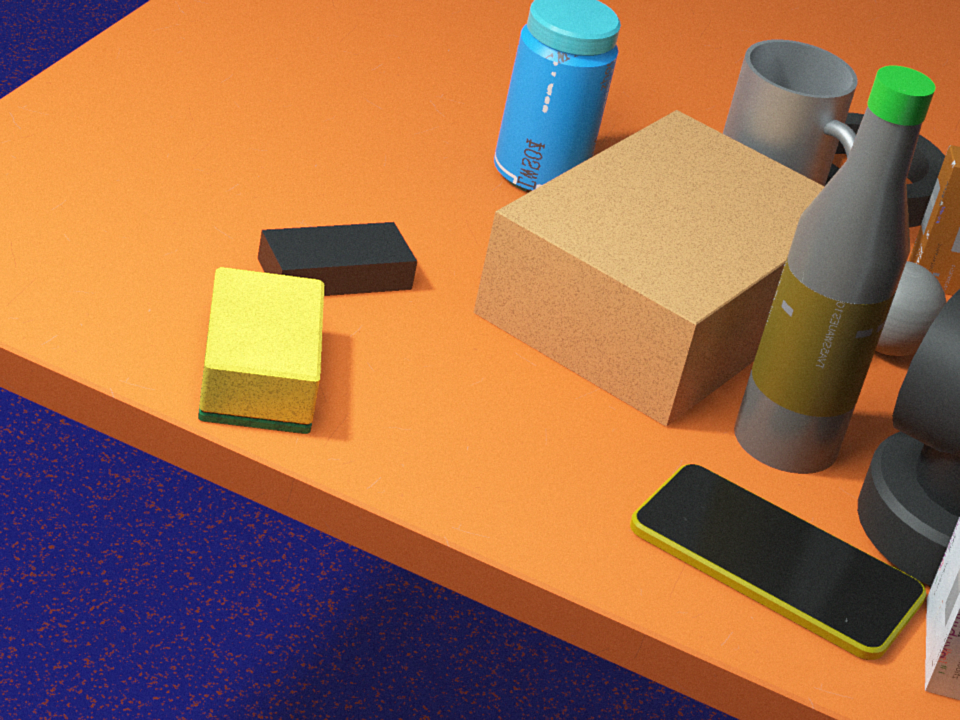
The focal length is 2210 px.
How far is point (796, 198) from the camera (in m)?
1.309
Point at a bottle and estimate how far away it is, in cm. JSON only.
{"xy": [836, 289], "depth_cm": 114.1}
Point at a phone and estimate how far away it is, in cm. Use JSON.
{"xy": [779, 560], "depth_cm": 113.4}
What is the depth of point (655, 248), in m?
1.235
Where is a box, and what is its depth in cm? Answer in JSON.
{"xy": [341, 257], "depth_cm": 126.1}
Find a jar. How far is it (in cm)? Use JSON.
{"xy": [557, 90], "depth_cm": 134.7}
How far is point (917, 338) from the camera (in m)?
1.293
